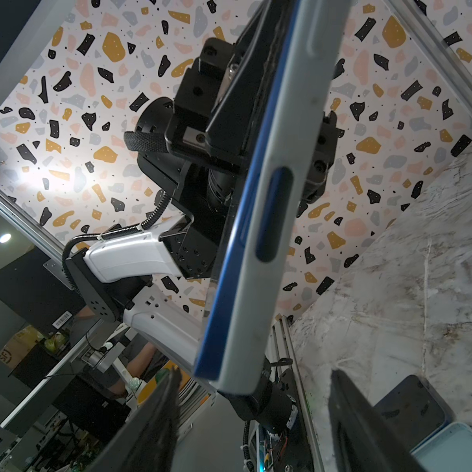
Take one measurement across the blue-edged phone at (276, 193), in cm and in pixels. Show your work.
Actual size ~ 1.3 cm
Edges: (244, 186), (299, 199)
Size in the image = sqrt((299 - 244)**2 + (199 - 186)**2) = 57 px
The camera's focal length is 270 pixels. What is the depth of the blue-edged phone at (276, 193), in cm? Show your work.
Depth = focal length * actual size / size in the image = 270 * 1.3 / 57 = 6.2 cm
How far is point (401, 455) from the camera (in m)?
0.060
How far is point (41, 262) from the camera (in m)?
0.819
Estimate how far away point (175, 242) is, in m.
0.284
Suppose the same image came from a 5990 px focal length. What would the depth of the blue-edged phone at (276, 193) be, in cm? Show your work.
Depth = focal length * actual size / size in the image = 5990 * 1.3 / 57 = 136.6 cm
